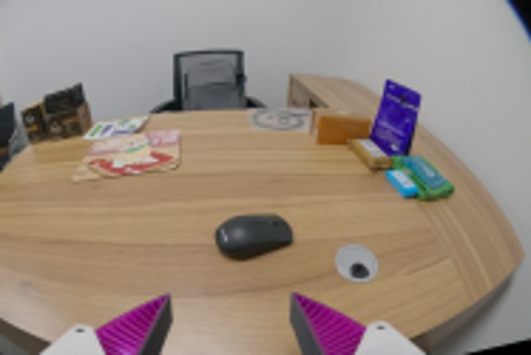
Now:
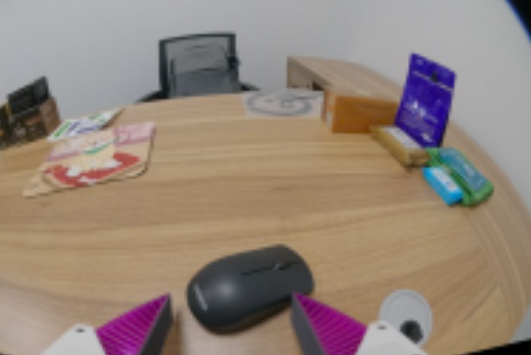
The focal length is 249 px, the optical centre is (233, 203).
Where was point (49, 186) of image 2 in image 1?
[97, 174]
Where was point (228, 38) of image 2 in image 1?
[237, 55]
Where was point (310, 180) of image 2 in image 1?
[295, 176]
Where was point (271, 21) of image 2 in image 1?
[276, 39]
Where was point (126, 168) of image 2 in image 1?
[163, 164]
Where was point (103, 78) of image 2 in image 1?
[118, 84]
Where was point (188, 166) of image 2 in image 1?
[210, 164]
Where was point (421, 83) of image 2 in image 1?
[392, 104]
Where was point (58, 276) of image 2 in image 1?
[118, 232]
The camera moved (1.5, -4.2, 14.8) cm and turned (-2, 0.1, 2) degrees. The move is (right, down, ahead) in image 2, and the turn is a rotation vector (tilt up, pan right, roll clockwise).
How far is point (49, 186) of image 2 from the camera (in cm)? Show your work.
Same point in image 1: (97, 174)
Lens distortion: too large to triangulate
Depth: about 34.4 cm
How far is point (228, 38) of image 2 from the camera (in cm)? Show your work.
Same point in image 1: (237, 55)
Lens distortion: too large to triangulate
Depth: about 112.2 cm
